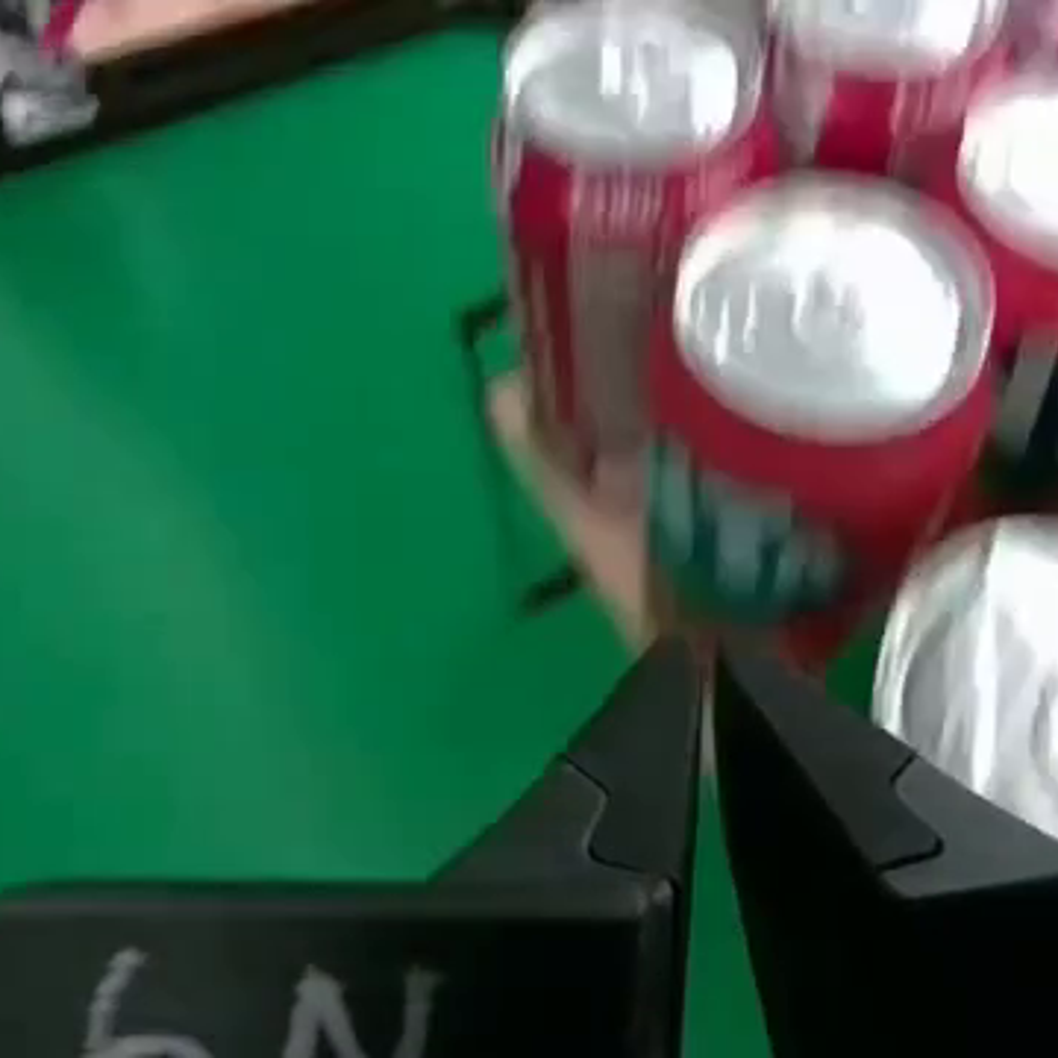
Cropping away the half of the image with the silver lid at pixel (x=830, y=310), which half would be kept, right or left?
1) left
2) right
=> 1
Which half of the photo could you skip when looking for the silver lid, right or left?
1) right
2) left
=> 2
